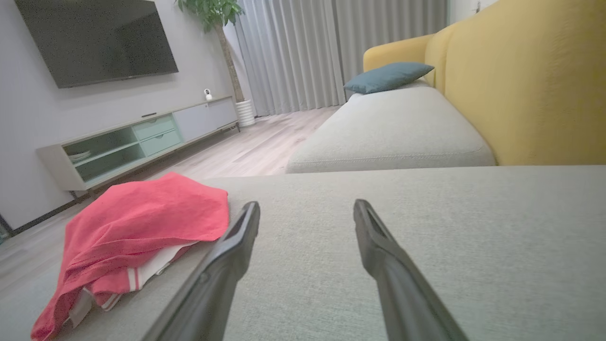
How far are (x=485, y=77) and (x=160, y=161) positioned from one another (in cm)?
290.8

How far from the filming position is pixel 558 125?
402 millimetres

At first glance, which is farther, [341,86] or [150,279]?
[341,86]

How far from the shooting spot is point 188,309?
5.9 cm

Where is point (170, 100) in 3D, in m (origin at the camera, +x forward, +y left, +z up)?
(2.691, 1.545, 1.036)

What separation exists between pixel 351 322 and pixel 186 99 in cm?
331.9

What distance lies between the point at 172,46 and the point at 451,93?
3.02 meters

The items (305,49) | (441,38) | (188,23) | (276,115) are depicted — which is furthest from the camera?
(276,115)

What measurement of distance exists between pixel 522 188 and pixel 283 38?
4.01 metres

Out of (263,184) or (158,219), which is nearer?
(158,219)

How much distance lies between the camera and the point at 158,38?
245.1cm

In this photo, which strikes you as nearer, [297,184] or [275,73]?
[297,184]

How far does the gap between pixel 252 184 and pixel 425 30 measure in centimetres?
357.6

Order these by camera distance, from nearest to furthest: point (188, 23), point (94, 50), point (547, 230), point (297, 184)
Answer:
point (547, 230) < point (297, 184) < point (94, 50) < point (188, 23)

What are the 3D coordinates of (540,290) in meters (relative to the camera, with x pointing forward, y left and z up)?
(0.172, -0.185, -0.078)

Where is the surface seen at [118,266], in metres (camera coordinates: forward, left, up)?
(0.274, 0.222, -0.093)

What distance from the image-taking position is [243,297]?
0.23 meters

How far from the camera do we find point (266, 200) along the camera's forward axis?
0.40 m

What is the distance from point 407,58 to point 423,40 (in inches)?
8.04

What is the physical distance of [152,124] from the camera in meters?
2.15

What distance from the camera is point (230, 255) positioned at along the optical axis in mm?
78

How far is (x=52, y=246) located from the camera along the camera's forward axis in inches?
50.54

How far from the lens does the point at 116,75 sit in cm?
207.9
